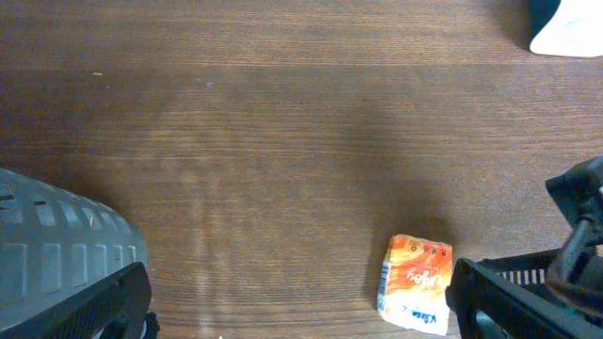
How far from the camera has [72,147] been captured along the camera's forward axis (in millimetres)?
324

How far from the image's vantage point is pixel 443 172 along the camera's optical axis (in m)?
0.313

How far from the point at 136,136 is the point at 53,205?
164 mm

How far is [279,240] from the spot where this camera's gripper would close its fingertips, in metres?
0.209

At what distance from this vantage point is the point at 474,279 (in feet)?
0.266

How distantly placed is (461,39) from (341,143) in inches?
7.38

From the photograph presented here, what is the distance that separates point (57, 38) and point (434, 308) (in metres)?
0.492

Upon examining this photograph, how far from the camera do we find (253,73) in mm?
340

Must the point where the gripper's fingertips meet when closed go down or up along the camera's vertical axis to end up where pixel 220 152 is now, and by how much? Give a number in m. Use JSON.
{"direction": "up", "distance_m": 0.053}

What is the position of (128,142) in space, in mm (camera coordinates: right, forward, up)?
(-186, 324, 30)

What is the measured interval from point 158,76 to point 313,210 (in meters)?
0.228

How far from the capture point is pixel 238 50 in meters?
0.347

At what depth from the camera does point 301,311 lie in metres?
0.286

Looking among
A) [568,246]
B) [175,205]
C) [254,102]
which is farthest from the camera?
[254,102]

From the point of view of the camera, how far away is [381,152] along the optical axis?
12.55 inches

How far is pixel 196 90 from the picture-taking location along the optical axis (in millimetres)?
337

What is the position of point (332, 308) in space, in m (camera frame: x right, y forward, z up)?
(0.027, 0.286, -0.129)

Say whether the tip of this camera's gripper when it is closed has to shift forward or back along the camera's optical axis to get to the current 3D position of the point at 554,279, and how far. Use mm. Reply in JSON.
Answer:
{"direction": "forward", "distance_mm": 53}

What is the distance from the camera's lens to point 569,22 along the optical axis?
0.966 feet

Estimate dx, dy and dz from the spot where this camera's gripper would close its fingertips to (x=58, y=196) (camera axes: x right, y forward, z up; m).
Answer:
(-0.153, 0.096, 0.018)

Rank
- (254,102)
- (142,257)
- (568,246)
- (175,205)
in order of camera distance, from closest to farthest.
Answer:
(568,246), (142,257), (175,205), (254,102)

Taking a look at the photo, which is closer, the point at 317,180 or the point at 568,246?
the point at 568,246

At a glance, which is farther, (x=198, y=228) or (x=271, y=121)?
(x=271, y=121)

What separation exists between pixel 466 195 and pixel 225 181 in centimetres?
24.5

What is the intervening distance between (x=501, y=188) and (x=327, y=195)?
0.583 ft

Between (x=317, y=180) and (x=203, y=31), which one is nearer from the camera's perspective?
(x=317, y=180)

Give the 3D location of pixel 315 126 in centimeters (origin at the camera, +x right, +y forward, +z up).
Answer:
(1.3, 32.6, 4.7)
